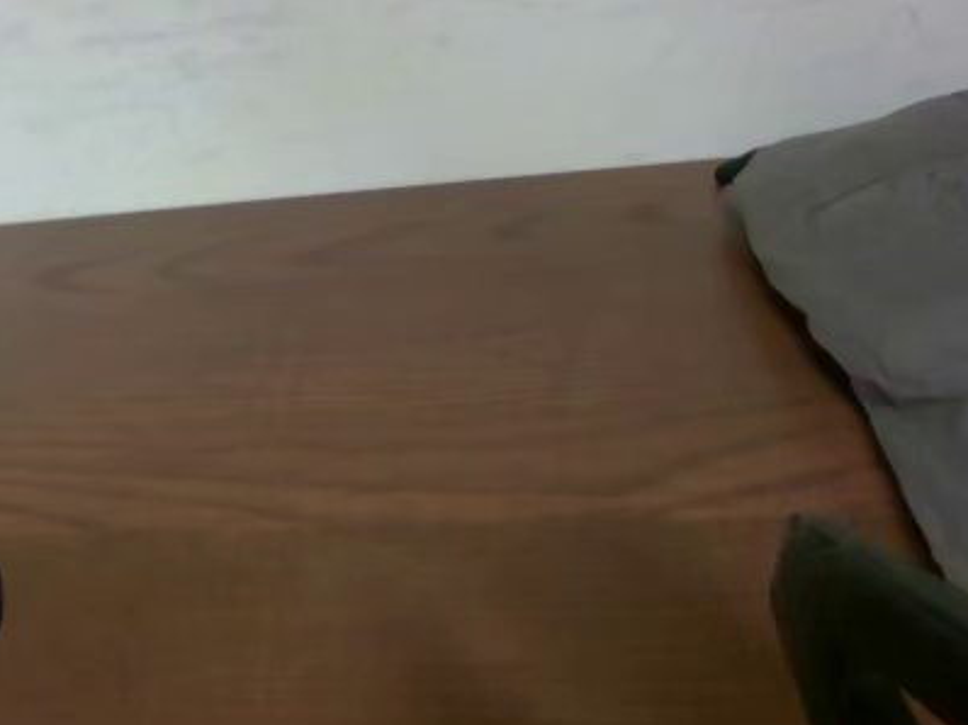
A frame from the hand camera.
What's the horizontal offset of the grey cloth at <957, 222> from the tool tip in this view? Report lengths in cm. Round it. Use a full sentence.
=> Measured left/right from the fingertips, the grey cloth at <957, 222> sits 27 centimeters to the right.
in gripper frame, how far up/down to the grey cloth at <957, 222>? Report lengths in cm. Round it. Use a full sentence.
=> The up/down move of the end effector in its own frame that lines it up with the grey cloth at <957, 222> is 5 centimeters down.
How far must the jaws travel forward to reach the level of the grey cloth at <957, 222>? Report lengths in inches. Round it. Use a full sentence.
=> Counting only the direction the gripper points, the grey cloth at <957, 222> is ahead of the jaw tips by 11 inches.
